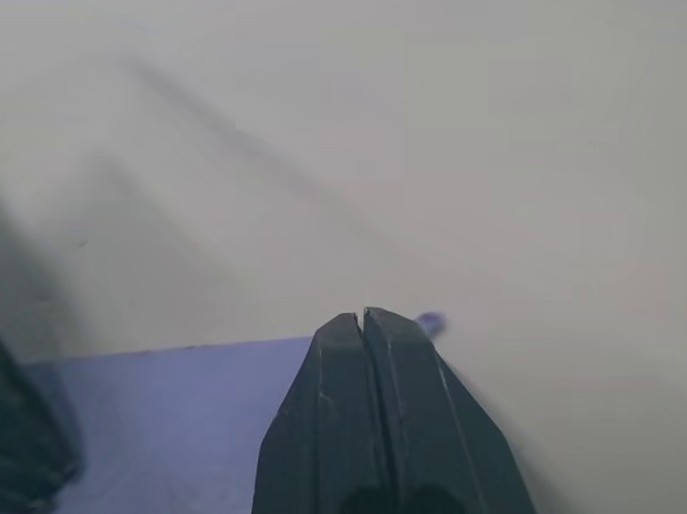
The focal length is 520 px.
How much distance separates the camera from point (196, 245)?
13.0 cm

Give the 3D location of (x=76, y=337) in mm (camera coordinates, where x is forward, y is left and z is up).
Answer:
(114, 61, -18)

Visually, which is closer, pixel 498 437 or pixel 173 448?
pixel 498 437

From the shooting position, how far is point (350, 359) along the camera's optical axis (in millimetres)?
74

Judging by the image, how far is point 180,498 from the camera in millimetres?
87

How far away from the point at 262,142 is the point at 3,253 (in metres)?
0.080

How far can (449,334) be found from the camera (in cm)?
10.1

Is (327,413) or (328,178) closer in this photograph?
(327,413)

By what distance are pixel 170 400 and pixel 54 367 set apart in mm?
30

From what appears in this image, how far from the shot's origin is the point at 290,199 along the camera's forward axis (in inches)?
5.37

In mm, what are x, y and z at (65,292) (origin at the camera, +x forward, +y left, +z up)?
(125, 70, -9)

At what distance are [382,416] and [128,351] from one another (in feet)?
0.222

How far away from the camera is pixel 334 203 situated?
0.434ft

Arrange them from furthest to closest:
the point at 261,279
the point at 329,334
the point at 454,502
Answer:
1. the point at 261,279
2. the point at 329,334
3. the point at 454,502

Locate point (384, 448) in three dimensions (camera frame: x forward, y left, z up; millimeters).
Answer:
(62, -5, -23)

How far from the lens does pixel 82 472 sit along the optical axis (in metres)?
0.093

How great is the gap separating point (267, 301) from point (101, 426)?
4.2cm

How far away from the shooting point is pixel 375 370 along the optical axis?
0.072 metres

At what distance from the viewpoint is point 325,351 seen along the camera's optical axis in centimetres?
7.6

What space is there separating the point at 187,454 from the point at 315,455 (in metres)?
0.042

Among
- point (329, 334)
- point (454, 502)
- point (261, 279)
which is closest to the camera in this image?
point (454, 502)

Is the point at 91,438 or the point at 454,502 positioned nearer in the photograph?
the point at 454,502

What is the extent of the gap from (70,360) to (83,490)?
0.030 m
